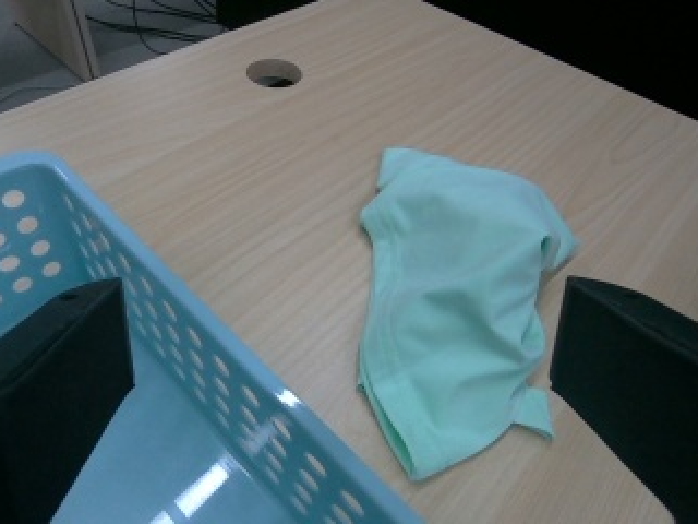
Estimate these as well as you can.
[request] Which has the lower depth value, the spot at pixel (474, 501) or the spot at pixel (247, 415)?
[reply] The spot at pixel (247, 415)
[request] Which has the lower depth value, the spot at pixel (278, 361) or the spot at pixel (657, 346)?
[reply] The spot at pixel (657, 346)
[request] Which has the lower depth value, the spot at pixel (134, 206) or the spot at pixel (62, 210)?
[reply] The spot at pixel (62, 210)
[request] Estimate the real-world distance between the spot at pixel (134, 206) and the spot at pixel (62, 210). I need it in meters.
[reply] 0.087 metres
